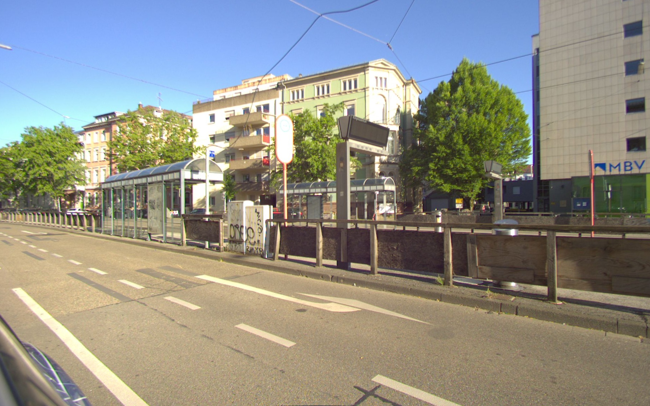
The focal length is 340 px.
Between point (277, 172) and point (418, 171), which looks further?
point (277, 172)

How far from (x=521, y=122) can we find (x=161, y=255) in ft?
107

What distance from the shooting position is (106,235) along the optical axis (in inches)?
647

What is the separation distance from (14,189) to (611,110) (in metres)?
88.1

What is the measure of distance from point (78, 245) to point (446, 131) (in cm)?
2720

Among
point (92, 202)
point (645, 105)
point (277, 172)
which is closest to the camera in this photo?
point (645, 105)

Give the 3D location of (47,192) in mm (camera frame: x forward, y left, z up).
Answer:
(54541, 43963, 1529)

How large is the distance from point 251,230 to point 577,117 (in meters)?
35.7

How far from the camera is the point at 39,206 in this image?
224ft

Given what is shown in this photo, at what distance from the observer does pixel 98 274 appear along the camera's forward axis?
7463mm

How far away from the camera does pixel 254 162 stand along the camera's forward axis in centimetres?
4069

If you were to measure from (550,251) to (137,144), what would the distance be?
44.0 m

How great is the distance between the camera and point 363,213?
117 ft

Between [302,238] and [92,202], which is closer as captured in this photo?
[302,238]

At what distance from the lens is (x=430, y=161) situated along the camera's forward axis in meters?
31.1

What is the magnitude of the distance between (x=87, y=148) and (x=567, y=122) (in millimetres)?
71367

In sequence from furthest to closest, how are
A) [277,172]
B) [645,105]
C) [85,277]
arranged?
[277,172] → [645,105] → [85,277]

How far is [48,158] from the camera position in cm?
5134

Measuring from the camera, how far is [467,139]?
2828 centimetres

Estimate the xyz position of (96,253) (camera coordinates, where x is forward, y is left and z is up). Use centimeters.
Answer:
(1111, 734, -164)

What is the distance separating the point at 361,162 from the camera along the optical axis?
1416 inches

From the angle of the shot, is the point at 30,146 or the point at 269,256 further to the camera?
the point at 30,146

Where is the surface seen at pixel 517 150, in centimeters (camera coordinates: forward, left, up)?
(3504, -2050, 521)
